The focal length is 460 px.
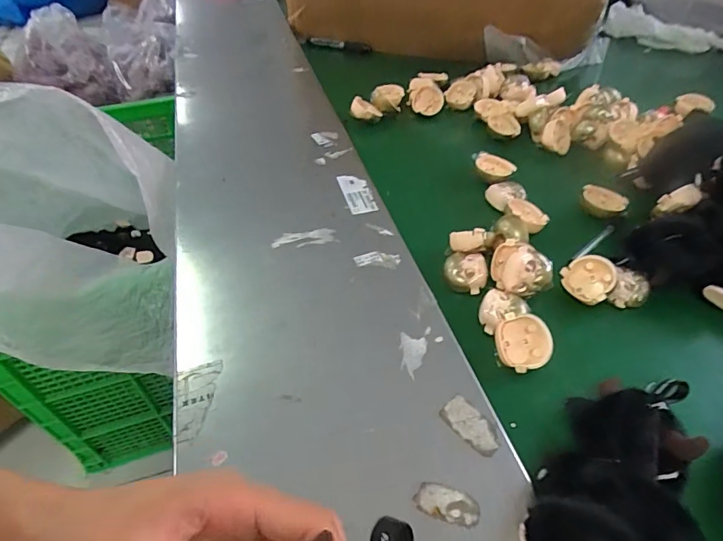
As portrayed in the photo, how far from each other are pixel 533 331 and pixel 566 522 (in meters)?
0.180

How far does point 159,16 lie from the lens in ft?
4.957

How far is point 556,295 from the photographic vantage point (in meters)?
0.469

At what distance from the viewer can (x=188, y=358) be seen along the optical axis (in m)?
0.391

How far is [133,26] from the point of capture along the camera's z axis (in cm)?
137.8

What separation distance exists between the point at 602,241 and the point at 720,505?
0.280 metres

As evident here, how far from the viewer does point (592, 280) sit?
0.457 meters

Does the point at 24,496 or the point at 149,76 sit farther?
the point at 149,76

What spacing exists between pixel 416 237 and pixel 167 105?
823 millimetres

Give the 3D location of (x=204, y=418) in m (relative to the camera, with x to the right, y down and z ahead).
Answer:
(-0.122, 0.115, 0.355)

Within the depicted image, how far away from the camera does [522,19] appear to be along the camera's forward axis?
0.807 meters

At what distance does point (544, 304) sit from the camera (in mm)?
460

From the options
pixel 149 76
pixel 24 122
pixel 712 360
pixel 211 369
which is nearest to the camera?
pixel 211 369

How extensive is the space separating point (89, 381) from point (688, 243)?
0.918 m

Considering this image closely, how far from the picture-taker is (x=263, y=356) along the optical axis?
396 mm

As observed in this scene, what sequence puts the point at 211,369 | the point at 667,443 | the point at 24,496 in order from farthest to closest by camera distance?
the point at 211,369
the point at 667,443
the point at 24,496

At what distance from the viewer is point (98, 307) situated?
0.647 m

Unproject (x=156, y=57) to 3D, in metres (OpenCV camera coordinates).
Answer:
(-0.585, -0.608, 1.303)

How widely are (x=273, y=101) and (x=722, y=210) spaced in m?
0.744

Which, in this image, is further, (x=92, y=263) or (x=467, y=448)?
(x=92, y=263)

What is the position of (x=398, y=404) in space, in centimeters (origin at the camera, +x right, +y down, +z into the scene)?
(2.9, 10.6, 36.4)

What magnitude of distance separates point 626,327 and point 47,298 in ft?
2.297

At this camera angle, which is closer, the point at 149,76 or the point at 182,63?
the point at 182,63
